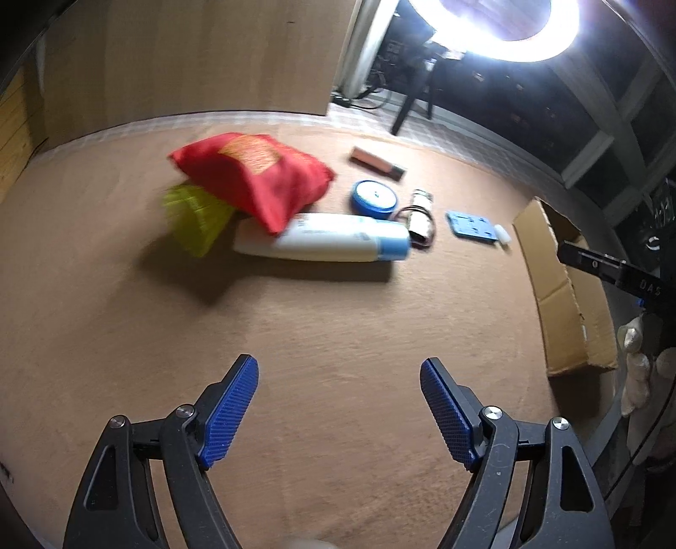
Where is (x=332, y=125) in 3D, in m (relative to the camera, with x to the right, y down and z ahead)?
(-0.006, -0.231, 0.330)

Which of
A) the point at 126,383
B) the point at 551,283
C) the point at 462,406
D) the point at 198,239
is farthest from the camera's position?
the point at 551,283

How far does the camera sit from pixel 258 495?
0.123 m

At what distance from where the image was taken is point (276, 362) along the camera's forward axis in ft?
0.557

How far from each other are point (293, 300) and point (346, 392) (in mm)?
78

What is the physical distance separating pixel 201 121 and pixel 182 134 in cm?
3.9

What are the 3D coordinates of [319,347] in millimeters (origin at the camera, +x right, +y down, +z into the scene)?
(-13, 46, 181)

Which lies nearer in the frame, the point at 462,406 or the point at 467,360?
the point at 462,406

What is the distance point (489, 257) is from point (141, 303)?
0.359 m

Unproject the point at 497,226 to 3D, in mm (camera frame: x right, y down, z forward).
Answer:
(222, -79, 304)

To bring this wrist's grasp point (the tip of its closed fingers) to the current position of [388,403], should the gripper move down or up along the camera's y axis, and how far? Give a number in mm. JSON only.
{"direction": "down", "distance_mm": 53}

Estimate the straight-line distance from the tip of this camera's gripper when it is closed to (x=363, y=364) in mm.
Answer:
62

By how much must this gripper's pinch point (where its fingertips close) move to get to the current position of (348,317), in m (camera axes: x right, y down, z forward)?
(0.009, -0.009, 0.067)

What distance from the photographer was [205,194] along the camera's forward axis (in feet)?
0.541

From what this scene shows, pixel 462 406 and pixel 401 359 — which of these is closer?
pixel 462 406

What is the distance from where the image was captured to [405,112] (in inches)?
14.24

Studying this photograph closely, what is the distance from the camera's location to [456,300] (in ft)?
0.759

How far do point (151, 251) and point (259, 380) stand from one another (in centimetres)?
14.2

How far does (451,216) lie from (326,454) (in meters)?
0.280

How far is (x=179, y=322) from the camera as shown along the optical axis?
6.40 inches

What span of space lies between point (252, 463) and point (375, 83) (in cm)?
55.6

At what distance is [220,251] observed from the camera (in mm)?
196

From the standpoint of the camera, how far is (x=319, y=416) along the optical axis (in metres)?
0.159

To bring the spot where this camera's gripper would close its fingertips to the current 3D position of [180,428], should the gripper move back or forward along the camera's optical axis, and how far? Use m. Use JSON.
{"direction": "back", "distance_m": 0.072}

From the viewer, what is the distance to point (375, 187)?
0.262m

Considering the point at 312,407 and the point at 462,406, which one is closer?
the point at 462,406

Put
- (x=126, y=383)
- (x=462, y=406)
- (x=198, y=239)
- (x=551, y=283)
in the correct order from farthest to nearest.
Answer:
(x=551, y=283), (x=198, y=239), (x=126, y=383), (x=462, y=406)
